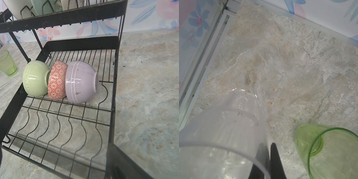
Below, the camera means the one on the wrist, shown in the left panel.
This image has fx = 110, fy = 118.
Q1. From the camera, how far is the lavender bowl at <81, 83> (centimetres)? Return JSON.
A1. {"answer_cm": 26.5}

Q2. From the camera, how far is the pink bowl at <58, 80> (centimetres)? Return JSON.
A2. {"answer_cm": 27.4}

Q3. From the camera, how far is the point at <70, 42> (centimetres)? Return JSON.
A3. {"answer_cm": 44.1}

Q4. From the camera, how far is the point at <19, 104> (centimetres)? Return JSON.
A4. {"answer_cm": 31.1}

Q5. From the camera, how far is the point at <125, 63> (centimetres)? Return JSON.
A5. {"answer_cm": 43.8}

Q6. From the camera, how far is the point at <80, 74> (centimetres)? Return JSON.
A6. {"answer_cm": 26.6}

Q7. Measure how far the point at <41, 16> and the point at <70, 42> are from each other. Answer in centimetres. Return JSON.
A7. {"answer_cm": 28.8}

